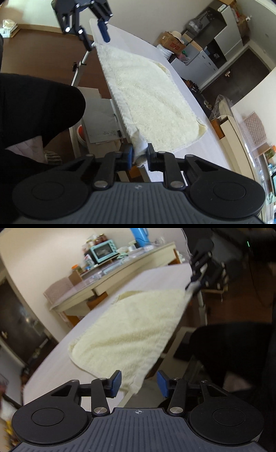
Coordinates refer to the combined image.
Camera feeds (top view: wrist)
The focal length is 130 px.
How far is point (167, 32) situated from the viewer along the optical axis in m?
1.817

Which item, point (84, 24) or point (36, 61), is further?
point (84, 24)

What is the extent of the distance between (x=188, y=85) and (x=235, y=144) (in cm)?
265.3

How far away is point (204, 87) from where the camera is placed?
3.177 metres

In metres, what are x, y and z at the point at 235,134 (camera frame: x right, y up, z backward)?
(0.348, -0.076, -0.359)

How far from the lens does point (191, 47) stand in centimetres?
222.9

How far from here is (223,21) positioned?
1603mm

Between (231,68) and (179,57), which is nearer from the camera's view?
(179,57)

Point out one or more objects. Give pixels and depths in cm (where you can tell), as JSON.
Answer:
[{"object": "paper", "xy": [101, 124]}, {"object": "cream towel", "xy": [147, 103], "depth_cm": 20.9}, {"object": "white desk", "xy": [178, 79], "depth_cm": 47.2}]

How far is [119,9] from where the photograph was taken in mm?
1369

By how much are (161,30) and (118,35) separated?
75.94 inches

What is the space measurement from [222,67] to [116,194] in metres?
3.724

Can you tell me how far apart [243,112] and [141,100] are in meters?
1.875

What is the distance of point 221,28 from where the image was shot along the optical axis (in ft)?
5.617

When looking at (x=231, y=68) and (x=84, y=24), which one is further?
(x=231, y=68)

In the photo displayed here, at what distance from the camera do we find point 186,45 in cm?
226.9

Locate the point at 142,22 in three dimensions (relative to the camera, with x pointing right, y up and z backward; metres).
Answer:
(0.070, 1.387, -1.667)

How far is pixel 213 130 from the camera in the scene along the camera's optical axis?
1.324 feet
